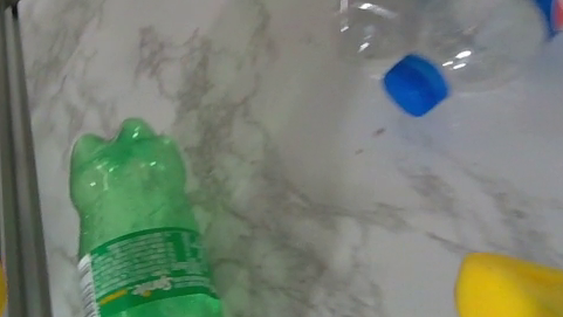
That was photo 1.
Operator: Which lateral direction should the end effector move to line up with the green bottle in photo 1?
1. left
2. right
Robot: 1
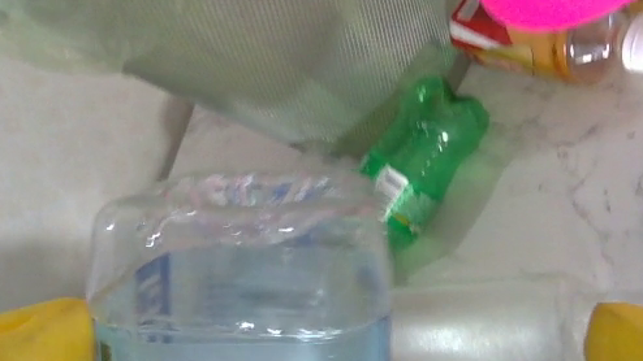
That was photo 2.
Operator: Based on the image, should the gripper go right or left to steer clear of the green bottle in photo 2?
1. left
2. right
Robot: 1
